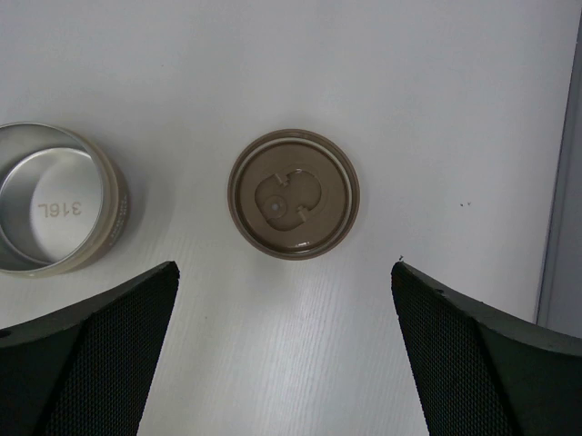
**6 cm of clearance, enough for the brown lid located at (294, 190)? Reply YES or NO.**
NO

